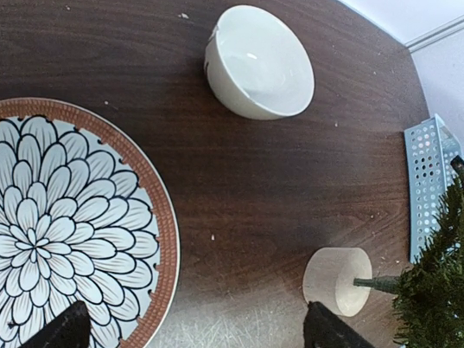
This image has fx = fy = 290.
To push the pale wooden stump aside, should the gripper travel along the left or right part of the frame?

Right

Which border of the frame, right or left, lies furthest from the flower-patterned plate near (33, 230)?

Right

